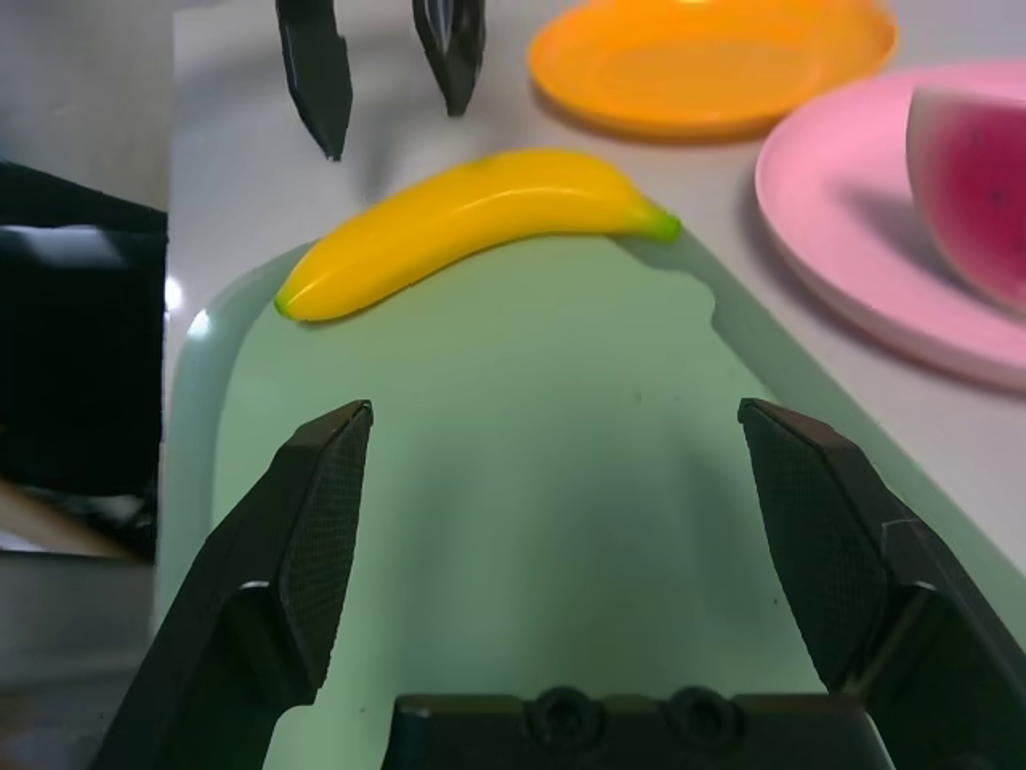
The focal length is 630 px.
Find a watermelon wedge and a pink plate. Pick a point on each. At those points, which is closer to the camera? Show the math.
Watermelon wedge: at (967, 137), depth ≈ 19.5 cm
Pink plate: at (831, 183), depth ≈ 26.1 cm
Comparison: 19.5 < 26.1
Closer: watermelon wedge
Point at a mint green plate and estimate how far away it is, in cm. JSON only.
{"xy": [561, 525], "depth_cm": 17.4}
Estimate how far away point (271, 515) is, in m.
0.087
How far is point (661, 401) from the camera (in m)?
0.199
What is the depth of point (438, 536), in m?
0.177
